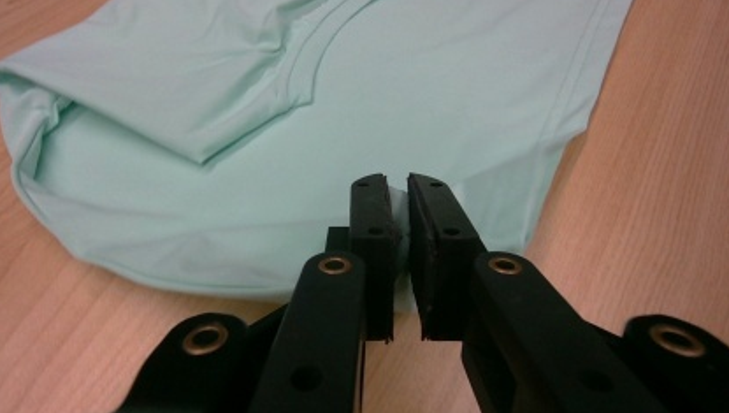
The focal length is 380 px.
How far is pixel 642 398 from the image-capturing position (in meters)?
0.047

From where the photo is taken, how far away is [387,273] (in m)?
0.082

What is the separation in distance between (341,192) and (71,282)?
0.374 ft

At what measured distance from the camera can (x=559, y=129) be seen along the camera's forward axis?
0.603 feet

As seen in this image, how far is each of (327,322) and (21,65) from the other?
0.246 meters

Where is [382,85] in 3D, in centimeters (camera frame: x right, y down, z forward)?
(0.9, -6.4, 20.2)

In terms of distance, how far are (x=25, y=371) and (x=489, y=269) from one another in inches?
6.41

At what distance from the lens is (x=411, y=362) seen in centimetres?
13.6

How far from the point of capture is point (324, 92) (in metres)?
0.200

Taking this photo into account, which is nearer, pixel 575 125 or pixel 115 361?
pixel 115 361

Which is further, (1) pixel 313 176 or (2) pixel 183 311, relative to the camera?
(1) pixel 313 176

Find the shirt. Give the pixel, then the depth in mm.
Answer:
(257,127), 188 mm

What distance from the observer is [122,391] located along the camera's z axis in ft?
0.431

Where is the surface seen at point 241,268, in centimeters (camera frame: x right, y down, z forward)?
(-4.0, 2.0, 12.4)

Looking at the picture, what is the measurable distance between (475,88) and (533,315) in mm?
164

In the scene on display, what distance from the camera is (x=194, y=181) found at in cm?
17.3

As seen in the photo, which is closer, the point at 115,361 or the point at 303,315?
the point at 303,315

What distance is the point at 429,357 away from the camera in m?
0.136
